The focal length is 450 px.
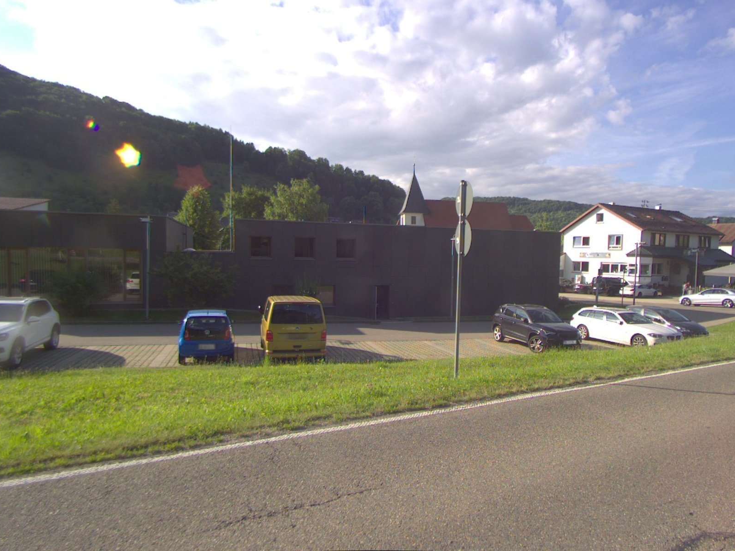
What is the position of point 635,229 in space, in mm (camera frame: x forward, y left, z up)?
(49360, -29708, 4853)

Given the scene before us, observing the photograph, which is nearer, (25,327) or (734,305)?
(25,327)

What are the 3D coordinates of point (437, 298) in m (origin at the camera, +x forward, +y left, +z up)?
(29.66, -4.60, -1.48)

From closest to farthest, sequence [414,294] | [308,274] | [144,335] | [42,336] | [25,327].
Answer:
[25,327], [42,336], [144,335], [308,274], [414,294]

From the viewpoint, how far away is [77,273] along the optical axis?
22.1 meters

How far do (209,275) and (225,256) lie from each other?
2679 millimetres

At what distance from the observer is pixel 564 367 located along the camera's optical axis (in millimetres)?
7513

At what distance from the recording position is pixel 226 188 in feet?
244

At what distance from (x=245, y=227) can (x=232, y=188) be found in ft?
168

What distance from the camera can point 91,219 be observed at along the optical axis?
23.9 m

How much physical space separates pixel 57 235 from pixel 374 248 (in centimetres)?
1690

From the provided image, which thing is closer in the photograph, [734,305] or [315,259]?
[315,259]

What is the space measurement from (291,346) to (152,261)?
1514 cm

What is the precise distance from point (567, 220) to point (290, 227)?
42825mm

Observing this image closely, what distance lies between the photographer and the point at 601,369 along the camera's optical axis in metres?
7.30

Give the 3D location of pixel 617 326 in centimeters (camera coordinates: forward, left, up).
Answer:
(1876, -1054, -208)

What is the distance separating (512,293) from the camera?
3113 cm

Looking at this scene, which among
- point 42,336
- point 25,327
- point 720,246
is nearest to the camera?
point 25,327

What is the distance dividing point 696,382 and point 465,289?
23.7 metres

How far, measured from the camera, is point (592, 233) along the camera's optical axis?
178 ft

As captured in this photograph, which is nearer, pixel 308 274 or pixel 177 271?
pixel 177 271

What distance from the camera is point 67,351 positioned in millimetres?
14452

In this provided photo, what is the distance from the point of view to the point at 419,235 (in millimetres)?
29051
